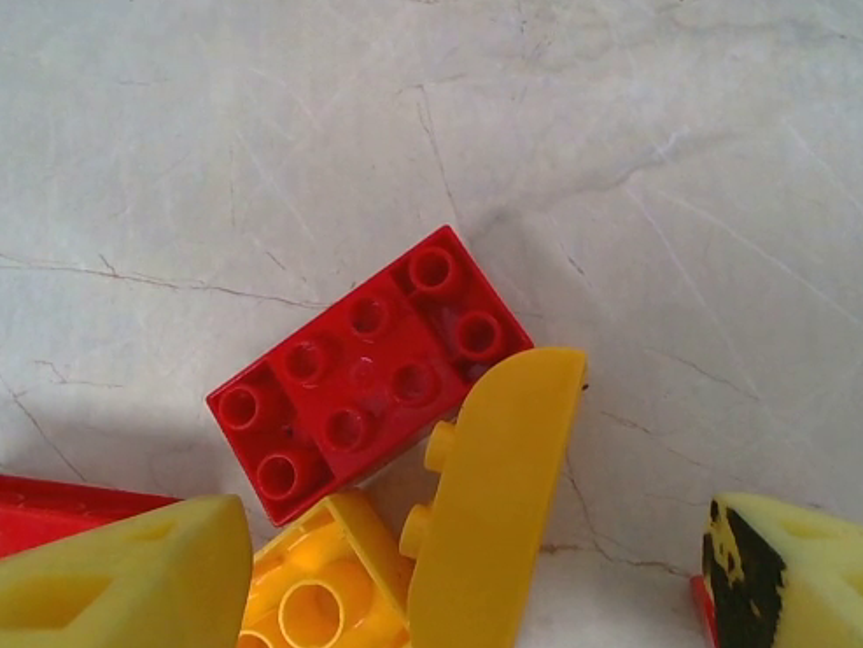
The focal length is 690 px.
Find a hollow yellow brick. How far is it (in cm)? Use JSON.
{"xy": [307, 612], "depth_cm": 13.2}
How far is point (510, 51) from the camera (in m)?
0.170
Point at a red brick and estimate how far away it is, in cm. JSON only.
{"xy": [368, 375], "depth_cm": 13.8}
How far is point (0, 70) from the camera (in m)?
0.197
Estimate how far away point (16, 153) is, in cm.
19.0
